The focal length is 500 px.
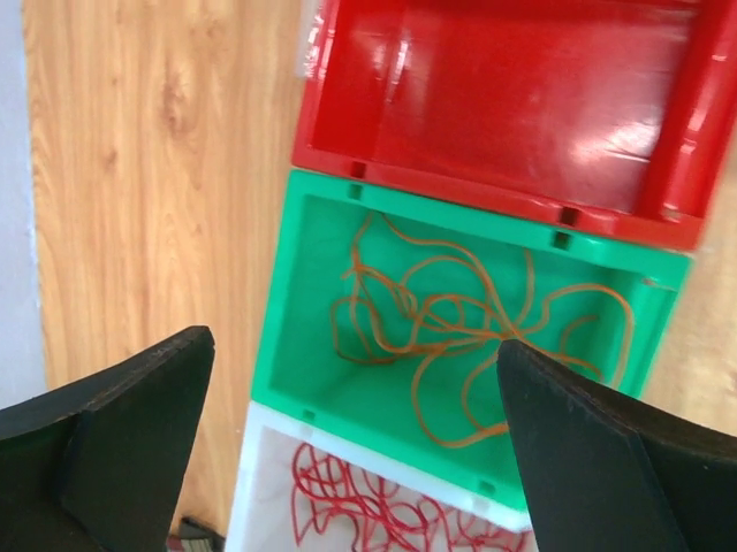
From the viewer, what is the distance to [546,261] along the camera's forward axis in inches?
10.46

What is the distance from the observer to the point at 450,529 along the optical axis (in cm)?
30.1

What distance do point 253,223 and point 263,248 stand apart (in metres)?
0.02

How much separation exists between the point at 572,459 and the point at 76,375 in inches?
17.00

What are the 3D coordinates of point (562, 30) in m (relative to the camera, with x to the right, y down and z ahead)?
(0.099, -0.125, 0.255)

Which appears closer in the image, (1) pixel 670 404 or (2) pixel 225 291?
(1) pixel 670 404

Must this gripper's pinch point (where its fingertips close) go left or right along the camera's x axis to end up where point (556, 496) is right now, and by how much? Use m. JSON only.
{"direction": "right", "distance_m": 0.044}

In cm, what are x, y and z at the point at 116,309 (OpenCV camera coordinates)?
(-20.0, 2.7, 38.7)

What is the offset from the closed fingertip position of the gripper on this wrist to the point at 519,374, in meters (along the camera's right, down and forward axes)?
(0.044, 0.005, -0.021)

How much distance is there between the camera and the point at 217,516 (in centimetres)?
37.9

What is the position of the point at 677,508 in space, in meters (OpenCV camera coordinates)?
(0.041, 0.031, 0.066)

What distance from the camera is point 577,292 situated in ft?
0.86

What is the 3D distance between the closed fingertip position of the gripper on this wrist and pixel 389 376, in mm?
156

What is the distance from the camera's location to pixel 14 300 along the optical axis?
39.8 cm

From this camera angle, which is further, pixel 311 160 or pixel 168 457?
pixel 311 160

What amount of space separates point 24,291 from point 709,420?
49.0 cm

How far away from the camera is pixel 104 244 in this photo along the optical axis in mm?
383

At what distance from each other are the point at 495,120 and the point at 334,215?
101 mm

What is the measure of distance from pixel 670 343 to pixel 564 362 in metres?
0.05

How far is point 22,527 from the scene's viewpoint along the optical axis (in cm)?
6.6

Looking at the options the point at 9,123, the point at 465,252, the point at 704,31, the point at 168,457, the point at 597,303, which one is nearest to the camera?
the point at 168,457

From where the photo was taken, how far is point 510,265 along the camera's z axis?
0.28 metres

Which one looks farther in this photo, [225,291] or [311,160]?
[225,291]

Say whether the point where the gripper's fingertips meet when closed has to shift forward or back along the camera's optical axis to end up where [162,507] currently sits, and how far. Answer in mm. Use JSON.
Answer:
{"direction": "back", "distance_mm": 36}

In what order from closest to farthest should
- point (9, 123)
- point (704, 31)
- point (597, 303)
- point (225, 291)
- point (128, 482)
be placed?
point (128, 482) → point (704, 31) → point (597, 303) → point (225, 291) → point (9, 123)

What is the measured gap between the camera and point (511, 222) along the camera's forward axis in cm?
20.1

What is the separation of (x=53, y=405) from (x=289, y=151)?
25.4 centimetres
